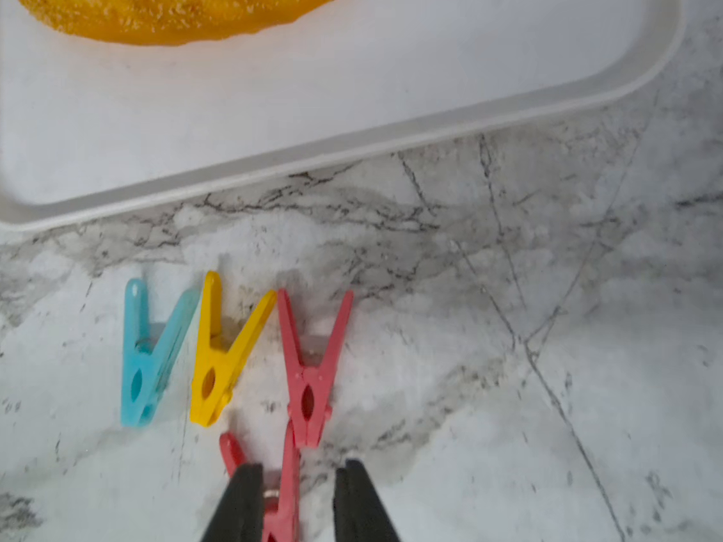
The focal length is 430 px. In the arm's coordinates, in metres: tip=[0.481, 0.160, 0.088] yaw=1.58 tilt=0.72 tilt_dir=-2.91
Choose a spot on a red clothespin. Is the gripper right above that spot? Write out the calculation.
Red clothespin: at (311, 381)
Going straight down, the gripper lands at: (337, 434)
Error right in the picture: about -0.008 m
Error up in the picture: about 0.019 m
Picture right, in the arm's axes = (cos(yaw), sin(yaw)) = (cos(1.58), sin(1.58)) = (-0.009, 1.000)
Picture up, in the arm's axes = (-sin(yaw), cos(yaw)) = (-1.000, -0.009)
Move = error right * picture right + error up * picture up = -0.008 * (-0.009, 1.000) + 0.019 * (-1.000, -0.009) = (-0.019, -0.008) m
New position = tip + move = (0.481, 0.160) + (-0.019, -0.008) = (0.462, 0.152) m
Length of the move = sqrt((-0.019)^2 + (-0.008)^2) = 0.021 m
Lined up (within 0.02 m)? 0.021 >= 0.02, so no
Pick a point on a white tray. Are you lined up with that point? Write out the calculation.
White tray: at (512, 11)
Going straight down, the gripper lands at: (337, 434)
Error right in the picture: about 0.076 m
Error up in the picture: about 0.156 m
Picture right, in the arm's axes = (cos(yaw), sin(yaw)) = (cos(1.58), sin(1.58)) = (-0.009, 1.000)
Picture up, in the arm's axes = (-sin(yaw), cos(yaw)) = (-1.000, -0.009)
Move = error right * picture right + error up * picture up = 0.076 * (-0.009, 1.000) + 0.156 * (-1.000, -0.009) = (-0.157, 0.075) m
New position = tip + move = (0.481, 0.160) + (-0.157, 0.075) = (0.324, 0.235) m
Length of the move = sqrt((-0.157)^2 + 0.075^2) = 0.174 m
Lined up (within 0.02 m)? 0.174 >= 0.02, so no
